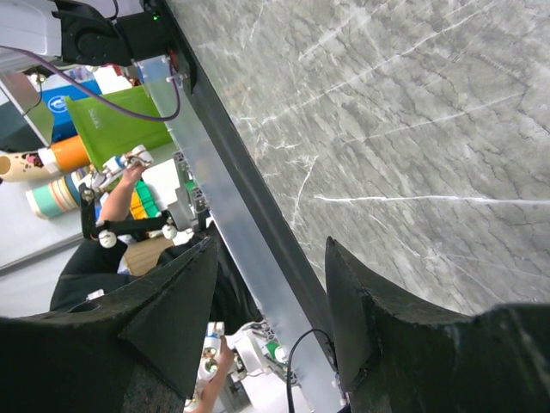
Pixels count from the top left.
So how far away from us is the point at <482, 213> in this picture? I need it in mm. Maybe 154 millimeters.
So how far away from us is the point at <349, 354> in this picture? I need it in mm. Maybe 93 millimeters.
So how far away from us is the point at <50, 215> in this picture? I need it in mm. Maybe 2438 millimeters.
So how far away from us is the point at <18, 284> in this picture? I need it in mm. Maybe 2370 millimeters.
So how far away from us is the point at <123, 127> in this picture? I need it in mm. Maybe 1174 millimeters.
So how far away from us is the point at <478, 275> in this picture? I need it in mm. Maybe 172 millimeters.
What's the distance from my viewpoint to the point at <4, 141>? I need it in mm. Looks like 2341 millimeters.
